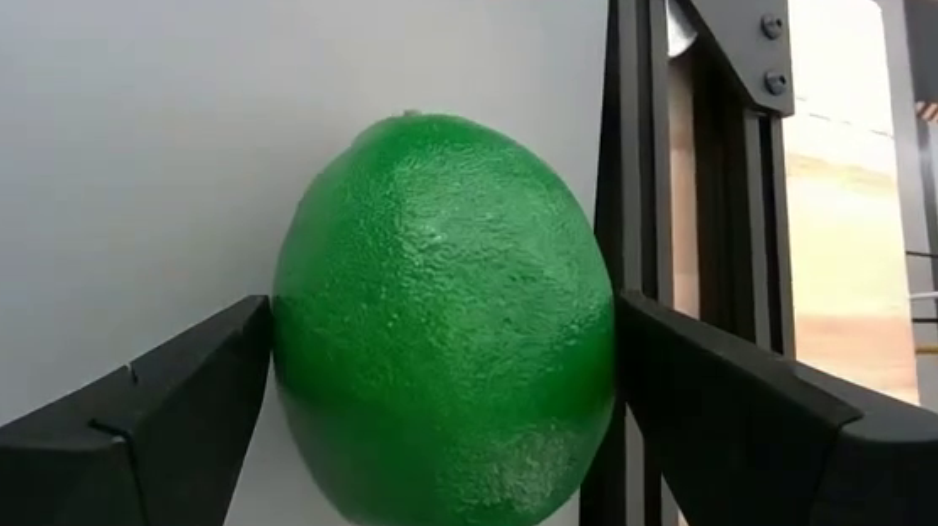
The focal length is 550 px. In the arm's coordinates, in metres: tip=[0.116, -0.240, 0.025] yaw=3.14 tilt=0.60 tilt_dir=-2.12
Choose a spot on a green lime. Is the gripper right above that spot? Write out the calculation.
Green lime: at (439, 327)
Where the gripper would land: (455, 321)
Offset right in the picture ≈ -0.013 m
Offset up in the picture ≈ 0.000 m
Picture right, in the arm's axes = (cos(yaw), sin(yaw)) = (cos(3.14), sin(3.14)) = (-1.000, 0.002)
Picture up, in the arm's axes = (-sin(yaw), cos(yaw)) = (-0.002, -1.000)
Move = offset right × picture right + offset up × picture up = -0.013 × (-1.000, 0.002) + 0.000 × (-0.002, -1.000) = (0.013, 0.000) m
New position = tip + move = (0.116, -0.240) + (0.013, 0.000) = (0.129, -0.240) m
Length of the move = √(0.013² + 0.000²) = 0.013 m
Lined up (within 0.02 m)? 0.013 < 0.02, so yes
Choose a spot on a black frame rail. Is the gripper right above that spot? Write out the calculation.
Black frame rail: at (711, 184)
Where the gripper would land: (455, 321)
Offset right in the picture ≈ 0.131 m
Offset up in the picture ≈ 0.049 m
Picture right, in the arm's axes = (cos(yaw), sin(yaw)) = (cos(3.14), sin(3.14)) = (-1.000, 0.002)
Picture up, in the arm's axes = (-sin(yaw), cos(yaw)) = (-0.002, -1.000)
Move = offset right × picture right + offset up × picture up = 0.131 × (-1.000, 0.002) + 0.049 × (-0.002, -1.000) = (-0.131, -0.049) m
New position = tip + move = (0.116, -0.240) + (-0.131, -0.049) = (-0.015, -0.289) m
Length of the move = √((-0.131)² + (-0.049)²) = 0.140 m
Lined up (within 0.02 m)? 0.140 ≥ 0.02, so no
